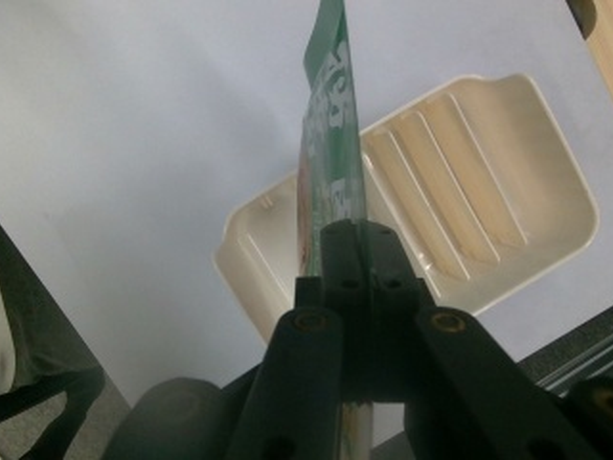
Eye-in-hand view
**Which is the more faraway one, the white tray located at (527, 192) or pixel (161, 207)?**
pixel (161, 207)

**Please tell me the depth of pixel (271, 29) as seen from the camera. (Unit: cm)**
32.9 centimeters

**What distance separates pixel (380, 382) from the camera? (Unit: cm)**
7.9 centimeters

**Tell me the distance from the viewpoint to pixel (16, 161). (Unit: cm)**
34.4 centimeters

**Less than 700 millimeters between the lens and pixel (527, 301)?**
yes

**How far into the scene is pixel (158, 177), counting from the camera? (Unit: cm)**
34.5 centimeters

